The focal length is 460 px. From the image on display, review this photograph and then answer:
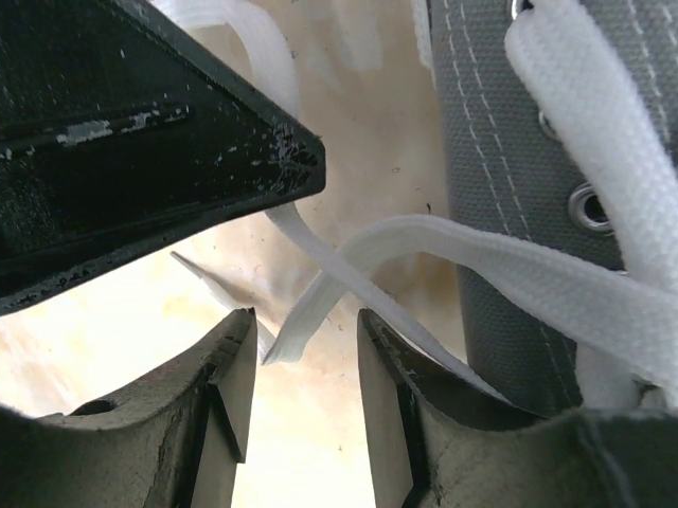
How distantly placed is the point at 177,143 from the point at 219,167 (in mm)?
10

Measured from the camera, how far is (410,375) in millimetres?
91

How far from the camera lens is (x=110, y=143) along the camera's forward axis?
78mm

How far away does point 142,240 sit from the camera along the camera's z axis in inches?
3.34

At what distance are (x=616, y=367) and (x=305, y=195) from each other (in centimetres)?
6.9

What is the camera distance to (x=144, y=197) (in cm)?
8.6

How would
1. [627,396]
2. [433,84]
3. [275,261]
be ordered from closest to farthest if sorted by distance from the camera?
[627,396] < [433,84] < [275,261]

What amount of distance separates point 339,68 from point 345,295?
0.071 meters

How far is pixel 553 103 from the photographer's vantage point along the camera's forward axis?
0.058 meters

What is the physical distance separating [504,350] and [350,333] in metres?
0.075

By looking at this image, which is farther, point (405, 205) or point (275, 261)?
point (275, 261)

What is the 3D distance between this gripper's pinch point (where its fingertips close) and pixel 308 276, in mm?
16

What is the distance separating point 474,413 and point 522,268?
0.024 m

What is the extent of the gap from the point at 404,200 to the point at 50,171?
8.9cm

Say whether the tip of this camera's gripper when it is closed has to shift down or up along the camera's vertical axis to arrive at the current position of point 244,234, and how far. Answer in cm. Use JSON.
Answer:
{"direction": "up", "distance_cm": 2.8}

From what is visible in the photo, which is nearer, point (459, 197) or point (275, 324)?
point (459, 197)

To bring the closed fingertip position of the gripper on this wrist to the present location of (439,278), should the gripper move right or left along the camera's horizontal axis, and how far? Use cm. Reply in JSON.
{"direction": "right", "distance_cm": 4.1}

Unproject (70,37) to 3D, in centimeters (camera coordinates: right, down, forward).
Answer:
(-4.3, -3.5, 7.0)

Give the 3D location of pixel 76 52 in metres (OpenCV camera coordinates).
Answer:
(-0.042, -0.033, 0.072)

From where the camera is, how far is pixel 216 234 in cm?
16.8

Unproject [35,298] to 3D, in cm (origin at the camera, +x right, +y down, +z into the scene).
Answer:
(-5.0, 0.7, 7.3)

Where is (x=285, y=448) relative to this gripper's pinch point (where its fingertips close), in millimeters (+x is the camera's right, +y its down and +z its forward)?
(-12, 63, 49)

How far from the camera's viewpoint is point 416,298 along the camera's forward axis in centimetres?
14.3

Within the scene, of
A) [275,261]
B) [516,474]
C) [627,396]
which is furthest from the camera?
[275,261]

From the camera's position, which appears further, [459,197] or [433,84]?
[433,84]

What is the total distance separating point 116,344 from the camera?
0.223m

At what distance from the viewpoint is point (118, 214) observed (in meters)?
0.083
